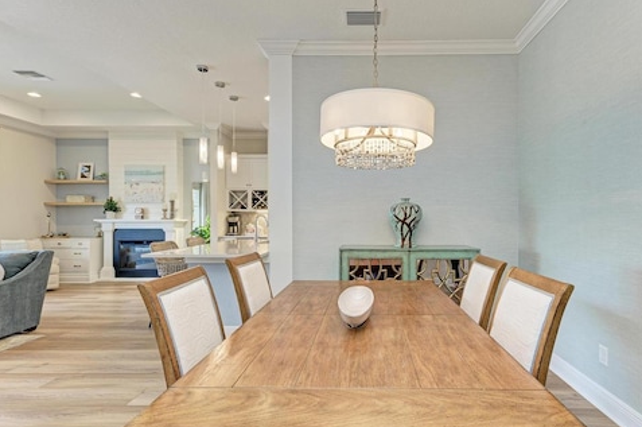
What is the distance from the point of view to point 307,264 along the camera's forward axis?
3.61 metres

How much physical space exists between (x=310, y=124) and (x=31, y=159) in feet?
19.7

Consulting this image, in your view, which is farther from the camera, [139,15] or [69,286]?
[69,286]

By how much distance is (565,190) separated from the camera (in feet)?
8.41

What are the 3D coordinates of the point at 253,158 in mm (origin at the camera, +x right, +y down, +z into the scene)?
(-1179, -1003, 7219)

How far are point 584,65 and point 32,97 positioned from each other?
7144 mm

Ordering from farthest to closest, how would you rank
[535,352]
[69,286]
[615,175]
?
1. [69,286]
2. [615,175]
3. [535,352]

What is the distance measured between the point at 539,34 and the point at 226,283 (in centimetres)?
348

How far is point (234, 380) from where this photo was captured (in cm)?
103

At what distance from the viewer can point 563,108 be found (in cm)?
259

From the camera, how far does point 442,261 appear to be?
321 cm

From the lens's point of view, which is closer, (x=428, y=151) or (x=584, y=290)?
(x=584, y=290)

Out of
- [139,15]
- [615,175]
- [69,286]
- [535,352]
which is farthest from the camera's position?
[69,286]

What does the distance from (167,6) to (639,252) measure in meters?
3.46

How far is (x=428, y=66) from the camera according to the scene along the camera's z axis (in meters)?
3.50

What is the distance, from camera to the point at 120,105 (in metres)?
6.65

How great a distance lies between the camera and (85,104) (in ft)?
21.6

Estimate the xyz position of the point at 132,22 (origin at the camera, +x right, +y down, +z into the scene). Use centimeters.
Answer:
(-148, -153, 329)

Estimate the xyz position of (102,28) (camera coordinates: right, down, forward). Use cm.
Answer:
(-178, -153, 344)

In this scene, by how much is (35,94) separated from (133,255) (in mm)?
2842

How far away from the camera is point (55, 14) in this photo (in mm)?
3222

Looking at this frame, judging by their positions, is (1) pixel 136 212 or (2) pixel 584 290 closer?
(2) pixel 584 290

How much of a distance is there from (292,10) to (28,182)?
6346 mm
